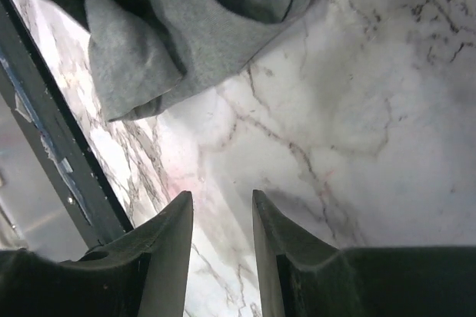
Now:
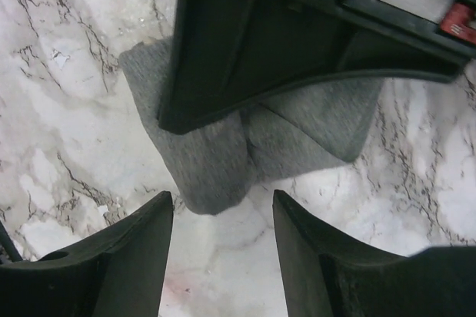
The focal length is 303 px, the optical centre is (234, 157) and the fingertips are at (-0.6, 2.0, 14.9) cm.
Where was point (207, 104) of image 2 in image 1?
out of view
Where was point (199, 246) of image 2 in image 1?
[186, 147]
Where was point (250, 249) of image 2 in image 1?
[229, 150]
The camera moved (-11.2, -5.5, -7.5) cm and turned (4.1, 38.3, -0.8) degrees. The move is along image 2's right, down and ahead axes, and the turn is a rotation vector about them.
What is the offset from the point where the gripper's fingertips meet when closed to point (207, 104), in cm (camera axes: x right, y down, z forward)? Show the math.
Same point in image 1: out of view, so can't triangulate
Estimated depth ≈ 13.2 cm
Right of the camera = (x - centre x) · depth / focal length = (207 - 234) · 13.2 / 303 = -1.2 cm
Down from the camera = (y - centre y) · depth / focal length = (104 - 157) · 13.2 / 303 = -2.3 cm
Offset = (right, down, depth) - fingertips = (-1.2, -2.3, 13.2) - (-0.6, 2.0, 14.9) = (-0.6, -4.3, -1.7) cm
If I closed now, would that point be between the fingertips? no
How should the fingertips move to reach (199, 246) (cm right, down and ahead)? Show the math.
Same point in image 1: (186, 147)
Lens distortion: small
Corrected for the turn = (186, 147) rotated by (-4.1, -38.3, 0.8) degrees = (-94, 167)
Shift in x = -94 - 199 = -293 px
Pixels from centre = -94 - 234 = -328 px
Depth = (focal length · move right - pixels from centre · move ahead) / shift = (303 · (-11.2) - (-328) · (-7.5)) / (-293) = (-3393.6 - 2460) / (-293) = -5853.6 / (-293) = 20.0 cm
Right of the camera = (x - centre x) · depth / focal length = (199 - 234) · 20.0 / 303 = -2.3 cm
Down from the camera = (y - centre y) · depth / focal length = (246 - 157) · 20.0 / 303 = 5.9 cm
Offset = (right, down, depth) - fingertips = (-2.3, 5.9, 20.0) - (-0.6, 2.0, 14.9) = (-1.7, 3.9, 5.1) cm
If I closed now, would that point be between the fingertips? no
